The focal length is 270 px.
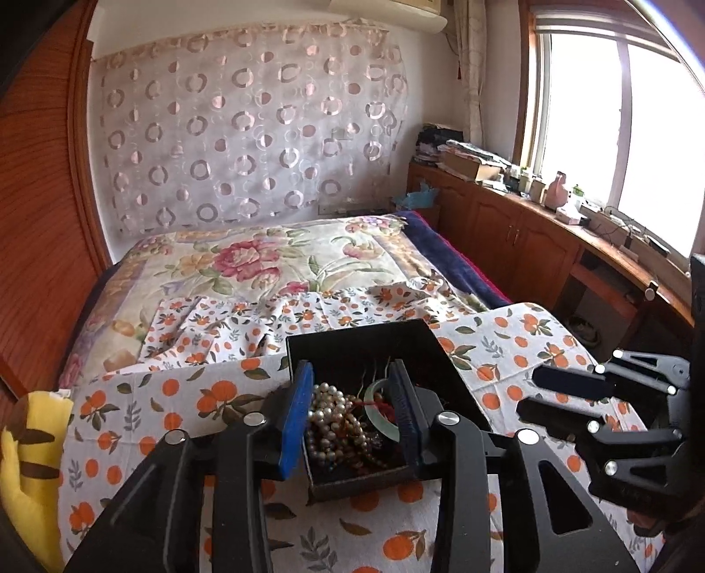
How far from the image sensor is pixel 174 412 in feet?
0.679

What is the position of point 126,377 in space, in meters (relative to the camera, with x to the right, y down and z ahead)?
(-0.263, 0.090, 0.225)

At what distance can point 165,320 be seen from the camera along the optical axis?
67.2 cm

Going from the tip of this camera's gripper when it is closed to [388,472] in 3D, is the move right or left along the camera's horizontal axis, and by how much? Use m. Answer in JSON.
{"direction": "right", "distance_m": 0.022}

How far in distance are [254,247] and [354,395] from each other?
0.974 m

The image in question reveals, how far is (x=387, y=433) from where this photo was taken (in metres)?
0.177

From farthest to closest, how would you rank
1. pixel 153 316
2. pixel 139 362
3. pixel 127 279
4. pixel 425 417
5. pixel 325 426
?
pixel 127 279, pixel 153 316, pixel 139 362, pixel 325 426, pixel 425 417

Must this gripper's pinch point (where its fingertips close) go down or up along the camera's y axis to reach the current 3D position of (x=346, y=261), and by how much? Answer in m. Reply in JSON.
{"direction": "up", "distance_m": 0.178}

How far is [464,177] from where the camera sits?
5.075 feet

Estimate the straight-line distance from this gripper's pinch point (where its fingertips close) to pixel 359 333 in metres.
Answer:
0.109

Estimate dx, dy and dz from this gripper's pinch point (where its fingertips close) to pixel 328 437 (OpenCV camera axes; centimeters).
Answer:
(-1.8, 7.1, 6.0)

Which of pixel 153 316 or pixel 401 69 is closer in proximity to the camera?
pixel 153 316

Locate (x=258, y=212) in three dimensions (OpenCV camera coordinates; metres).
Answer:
(-0.699, -0.655, 1.877)

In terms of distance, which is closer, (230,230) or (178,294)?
(178,294)

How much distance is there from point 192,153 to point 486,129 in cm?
217.5

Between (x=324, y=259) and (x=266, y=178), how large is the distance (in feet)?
3.776

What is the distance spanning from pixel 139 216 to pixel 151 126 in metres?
0.672

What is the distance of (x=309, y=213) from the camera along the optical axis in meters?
2.034

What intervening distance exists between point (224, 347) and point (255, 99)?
1.701 m

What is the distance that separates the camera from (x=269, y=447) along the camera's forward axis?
6.8cm

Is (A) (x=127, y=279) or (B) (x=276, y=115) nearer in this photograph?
(A) (x=127, y=279)

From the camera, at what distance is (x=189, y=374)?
0.803ft

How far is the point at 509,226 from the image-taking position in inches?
51.10

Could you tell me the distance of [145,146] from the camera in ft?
4.035

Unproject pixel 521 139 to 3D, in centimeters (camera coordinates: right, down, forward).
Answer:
(118.4, -112.2, 138.0)

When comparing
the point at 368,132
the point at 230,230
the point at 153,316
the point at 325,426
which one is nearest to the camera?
the point at 325,426

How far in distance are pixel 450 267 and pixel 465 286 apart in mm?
132
